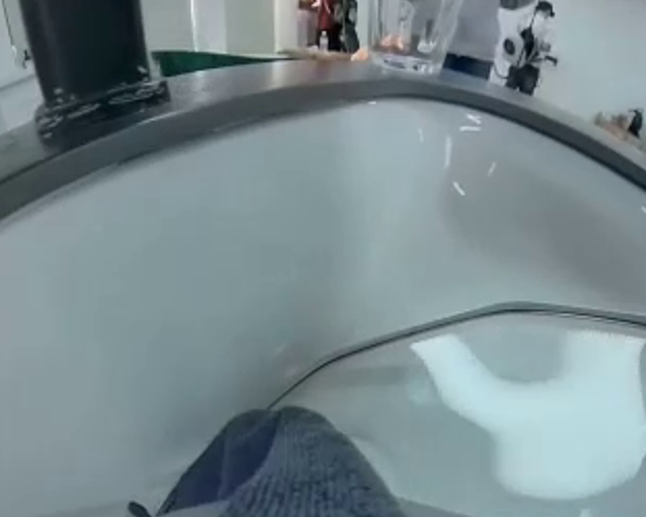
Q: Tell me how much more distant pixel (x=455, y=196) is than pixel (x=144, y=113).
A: 0.135 m
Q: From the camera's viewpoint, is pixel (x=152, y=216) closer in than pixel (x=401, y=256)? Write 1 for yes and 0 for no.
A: 1
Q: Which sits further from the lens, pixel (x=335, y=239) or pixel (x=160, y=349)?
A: pixel (x=335, y=239)
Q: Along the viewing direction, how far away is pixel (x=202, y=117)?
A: 0.115 m
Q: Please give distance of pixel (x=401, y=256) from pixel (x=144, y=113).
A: 0.178 m
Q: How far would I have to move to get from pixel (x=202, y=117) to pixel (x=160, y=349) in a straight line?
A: 0.092 m
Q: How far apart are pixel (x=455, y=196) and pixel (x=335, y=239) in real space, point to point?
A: 0.116 m
